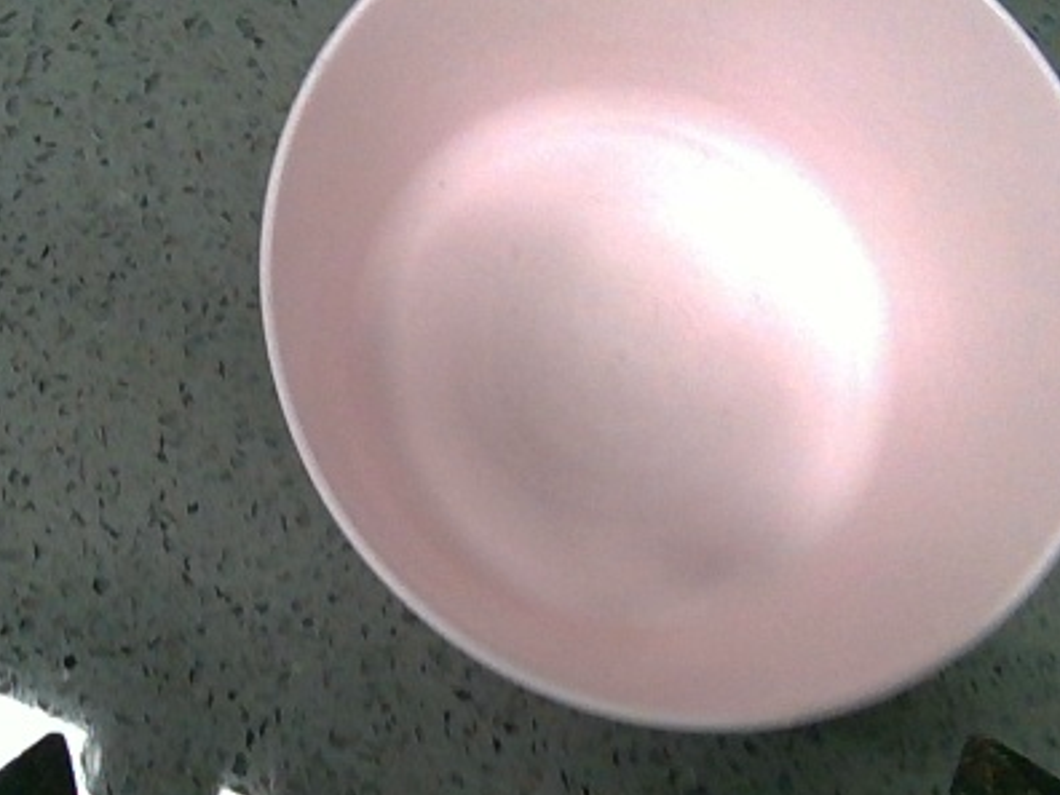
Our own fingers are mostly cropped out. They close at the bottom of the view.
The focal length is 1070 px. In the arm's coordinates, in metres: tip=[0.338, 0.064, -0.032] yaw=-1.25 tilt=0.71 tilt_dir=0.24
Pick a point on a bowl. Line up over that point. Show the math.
Bowl: at (694, 271)
Where the gripper would land: (421, 744)
Offset right in the picture ≈ 0.046 m
Offset up in the picture ≈ 0.082 m
Picture right, in the arm's axes = (cos(yaw), sin(yaw)) = (cos(-1.25), sin(-1.25)) = (0.315, -0.949)
Picture up, in the arm's axes = (-sin(yaw), cos(yaw)) = (0.949, 0.315)
Move = offset right × picture right + offset up × picture up = 0.046 × (0.315, -0.949) + 0.082 × (0.949, 0.315) = (0.092, -0.018) m
Target = tip + move = (0.338, 0.064) + (0.092, -0.018) = (0.430, 0.046) m
Distance to move = √(0.092² + (-0.018)²) = 0.094 m
Lined up to begin with (within 0.02 m)? 0.094 ≥ 0.02, so no
